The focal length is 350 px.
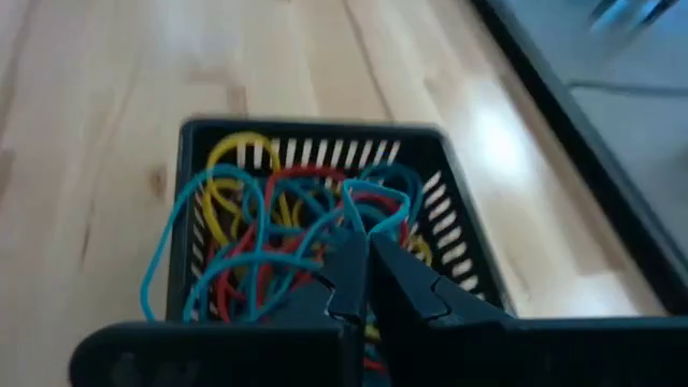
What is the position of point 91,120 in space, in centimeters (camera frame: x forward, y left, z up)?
(18.2, 13.1, 3.7)

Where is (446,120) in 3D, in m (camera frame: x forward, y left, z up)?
(0.251, -0.074, 0.051)

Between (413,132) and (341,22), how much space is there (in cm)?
17.0

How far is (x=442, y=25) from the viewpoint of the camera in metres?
0.319

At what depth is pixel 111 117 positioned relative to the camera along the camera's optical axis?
18.5 cm

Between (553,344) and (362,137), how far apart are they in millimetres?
125

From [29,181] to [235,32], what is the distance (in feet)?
0.501

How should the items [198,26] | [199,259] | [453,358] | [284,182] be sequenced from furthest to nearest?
[198,26] > [284,182] > [199,259] > [453,358]

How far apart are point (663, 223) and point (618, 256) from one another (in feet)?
0.127

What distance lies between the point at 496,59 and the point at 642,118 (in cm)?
227.9

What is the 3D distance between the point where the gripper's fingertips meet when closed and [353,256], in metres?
0.024

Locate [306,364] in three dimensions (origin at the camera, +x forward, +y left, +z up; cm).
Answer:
(3.5, 0.4, -1.7)

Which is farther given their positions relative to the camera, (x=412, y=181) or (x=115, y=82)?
(x=115, y=82)

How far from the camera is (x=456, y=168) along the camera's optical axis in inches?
6.03

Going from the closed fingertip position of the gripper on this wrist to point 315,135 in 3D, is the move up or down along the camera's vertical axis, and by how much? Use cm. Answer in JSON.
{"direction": "up", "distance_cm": 4.2}

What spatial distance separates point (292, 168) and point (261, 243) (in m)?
0.039

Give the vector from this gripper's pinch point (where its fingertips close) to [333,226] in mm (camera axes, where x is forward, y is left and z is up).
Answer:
(31, 14, 5)

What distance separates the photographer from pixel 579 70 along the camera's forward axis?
2078 millimetres

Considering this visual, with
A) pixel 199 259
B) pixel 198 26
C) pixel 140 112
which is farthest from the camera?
pixel 198 26

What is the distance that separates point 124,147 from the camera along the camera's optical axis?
7.02 inches

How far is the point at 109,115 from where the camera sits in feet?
0.609

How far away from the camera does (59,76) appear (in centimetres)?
19.1

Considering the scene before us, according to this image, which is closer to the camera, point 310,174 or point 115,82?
point 310,174

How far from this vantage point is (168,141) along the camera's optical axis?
0.612 feet

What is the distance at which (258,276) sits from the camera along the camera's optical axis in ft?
0.403

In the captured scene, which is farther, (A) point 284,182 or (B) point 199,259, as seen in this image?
(A) point 284,182

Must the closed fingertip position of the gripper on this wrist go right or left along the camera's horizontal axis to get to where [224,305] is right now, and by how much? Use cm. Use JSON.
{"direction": "left", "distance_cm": 5.1}
